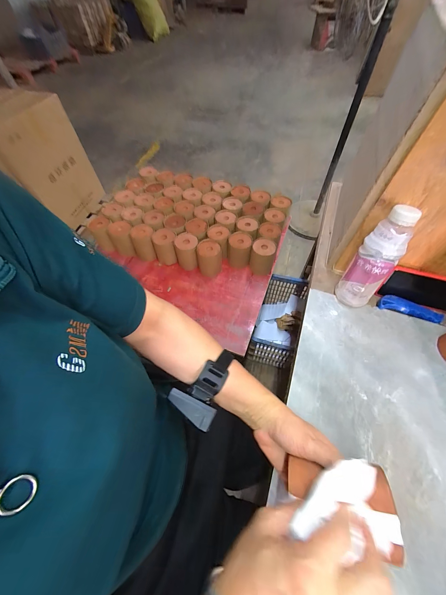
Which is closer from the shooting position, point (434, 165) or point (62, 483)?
point (62, 483)

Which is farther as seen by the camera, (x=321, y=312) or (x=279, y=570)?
(x=321, y=312)

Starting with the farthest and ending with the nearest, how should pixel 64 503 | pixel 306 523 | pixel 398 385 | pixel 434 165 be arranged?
pixel 398 385
pixel 434 165
pixel 306 523
pixel 64 503

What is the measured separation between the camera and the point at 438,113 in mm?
278

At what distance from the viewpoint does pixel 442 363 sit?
427mm

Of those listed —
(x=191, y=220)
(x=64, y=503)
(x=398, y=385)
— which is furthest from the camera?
(x=191, y=220)

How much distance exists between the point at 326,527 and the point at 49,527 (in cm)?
21.0

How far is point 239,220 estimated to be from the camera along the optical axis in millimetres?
848

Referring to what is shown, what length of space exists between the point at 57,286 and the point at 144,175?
100.6 cm

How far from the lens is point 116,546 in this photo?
0.197 m

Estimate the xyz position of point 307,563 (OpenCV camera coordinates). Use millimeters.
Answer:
(63, 199, 173)

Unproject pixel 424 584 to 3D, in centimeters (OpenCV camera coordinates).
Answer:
(24.4, 34.7, 27.9)

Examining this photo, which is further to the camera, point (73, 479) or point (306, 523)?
point (306, 523)

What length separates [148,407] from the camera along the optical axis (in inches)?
10.80

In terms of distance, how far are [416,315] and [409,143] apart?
0.323 meters

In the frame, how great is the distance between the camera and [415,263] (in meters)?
0.449

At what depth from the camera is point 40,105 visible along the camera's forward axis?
109.8 centimetres

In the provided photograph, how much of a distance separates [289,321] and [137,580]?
0.937 meters

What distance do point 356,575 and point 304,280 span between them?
0.951 metres

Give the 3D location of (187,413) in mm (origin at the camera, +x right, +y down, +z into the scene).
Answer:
(-47, 153, 305)

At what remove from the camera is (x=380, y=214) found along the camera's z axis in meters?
0.401

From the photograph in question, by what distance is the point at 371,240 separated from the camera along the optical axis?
40.2cm

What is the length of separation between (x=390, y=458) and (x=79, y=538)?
408 millimetres
